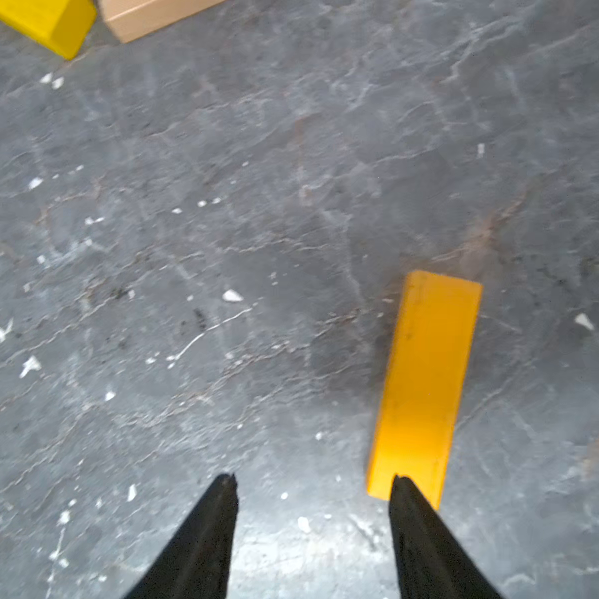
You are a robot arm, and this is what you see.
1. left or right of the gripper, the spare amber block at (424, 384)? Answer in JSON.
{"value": "right"}
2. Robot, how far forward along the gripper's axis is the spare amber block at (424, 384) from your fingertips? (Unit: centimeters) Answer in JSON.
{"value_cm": 4.9}
